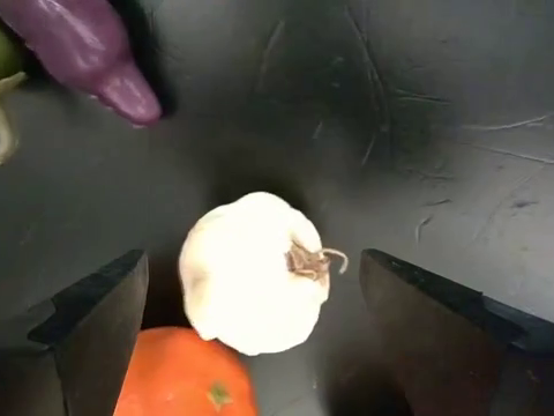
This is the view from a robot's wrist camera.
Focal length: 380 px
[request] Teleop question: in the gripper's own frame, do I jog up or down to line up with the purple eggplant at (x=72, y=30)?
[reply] up
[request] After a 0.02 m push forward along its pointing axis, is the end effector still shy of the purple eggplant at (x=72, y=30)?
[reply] No
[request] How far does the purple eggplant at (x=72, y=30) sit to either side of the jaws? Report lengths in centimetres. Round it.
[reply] left: 5
